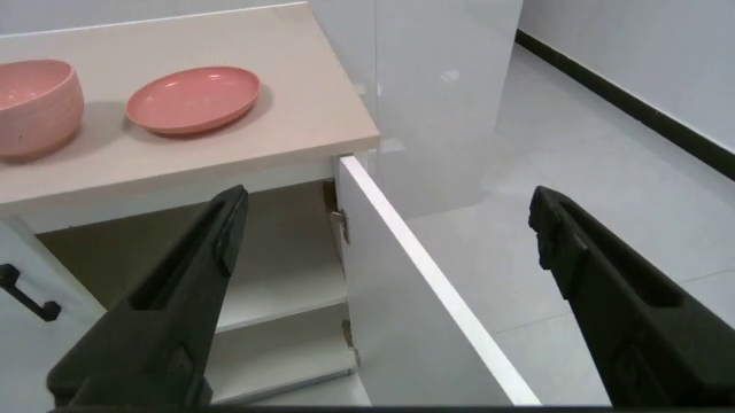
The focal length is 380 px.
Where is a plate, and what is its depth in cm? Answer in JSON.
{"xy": [192, 99], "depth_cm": 50.8}
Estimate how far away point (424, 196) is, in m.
1.36
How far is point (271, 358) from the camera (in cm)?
88.0
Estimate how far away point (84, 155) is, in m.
0.42
